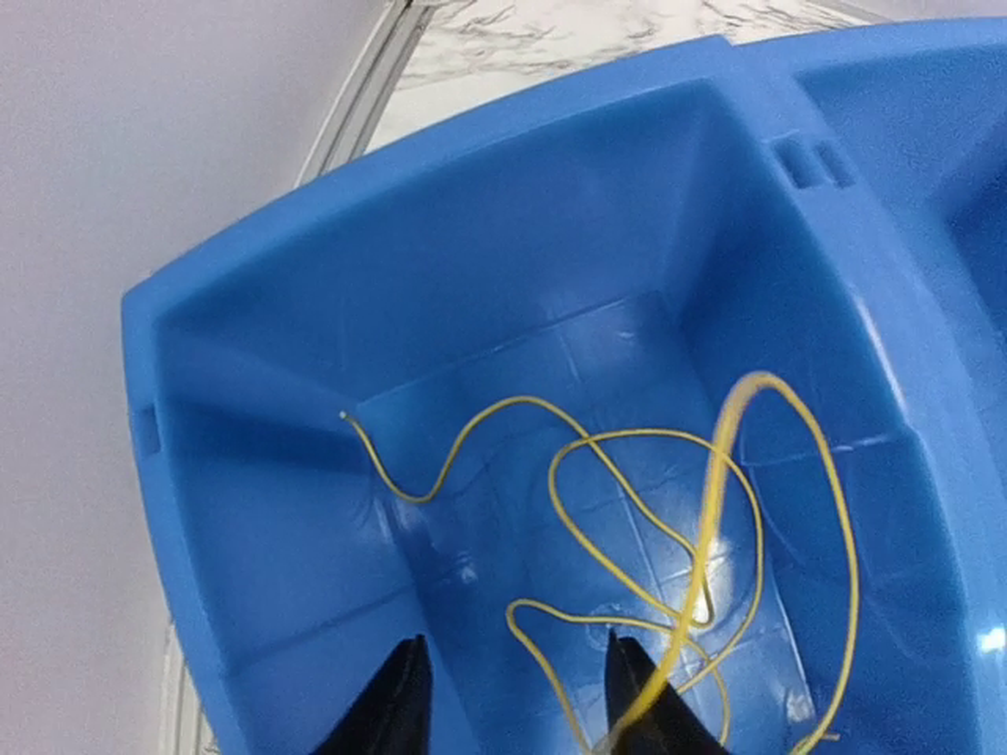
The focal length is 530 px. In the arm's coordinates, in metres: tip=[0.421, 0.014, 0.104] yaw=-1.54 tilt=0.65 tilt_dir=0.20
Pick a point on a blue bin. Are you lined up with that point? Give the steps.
Blue bin: pixel (474, 236)
Where the gripper would land if it went straight down: (551, 590)
Error right in the image: about -0.011 m
Error up in the image: about 0.093 m
Image right, in the arm's axes = (cos(yaw), sin(yaw)) = (cos(-1.54), sin(-1.54)) = (0.031, -1.000)
Image up, in the arm's axes = (-sin(yaw), cos(yaw)) = (1.000, 0.031)
Move = error right * image right + error up * image up = -0.011 * (0.031, -1.000) + 0.093 * (1.000, 0.031) = (0.093, 0.014) m
Target = tip + move = (0.421, 0.014) + (0.093, 0.014) = (0.514, 0.028) m
Length of the move = sqrt(0.093^2 + 0.014^2) = 0.094 m
Lined up (within 0.02 m)? 0.094 >= 0.02, so no
